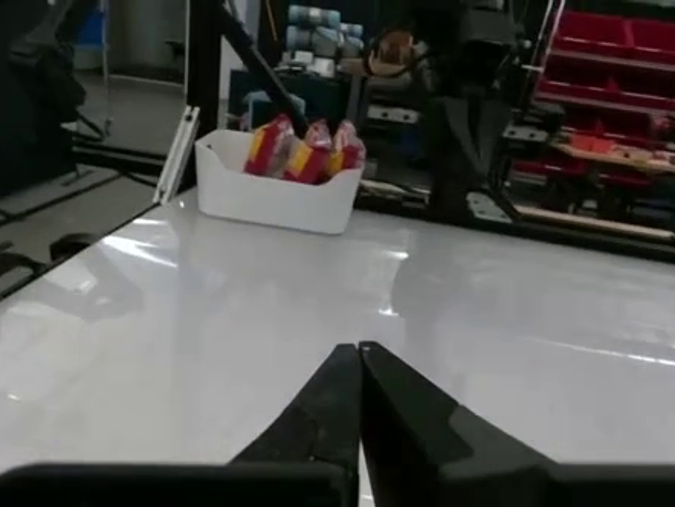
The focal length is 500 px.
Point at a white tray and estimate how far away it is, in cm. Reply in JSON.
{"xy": [245, 197], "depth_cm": 56.0}
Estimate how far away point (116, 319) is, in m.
0.359
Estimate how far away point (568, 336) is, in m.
0.425
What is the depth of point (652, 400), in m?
0.354
